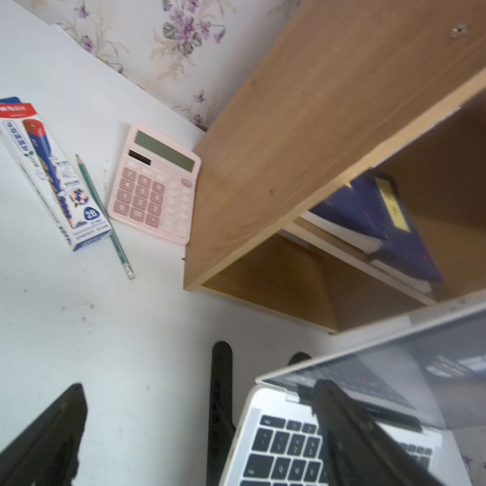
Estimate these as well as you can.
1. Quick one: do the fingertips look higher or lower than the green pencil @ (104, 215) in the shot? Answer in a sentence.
In the shot, the fingertips appear lower than the green pencil @ (104, 215).
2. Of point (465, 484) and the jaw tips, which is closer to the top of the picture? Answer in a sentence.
The jaw tips are nearer the top of the picture than point (465, 484).
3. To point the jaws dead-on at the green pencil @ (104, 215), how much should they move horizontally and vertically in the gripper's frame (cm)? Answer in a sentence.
Shift 12.4 cm left and 3.9 cm down.
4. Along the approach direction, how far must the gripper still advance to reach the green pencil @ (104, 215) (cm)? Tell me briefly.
Roughly 25.1 cm ahead of the tips.
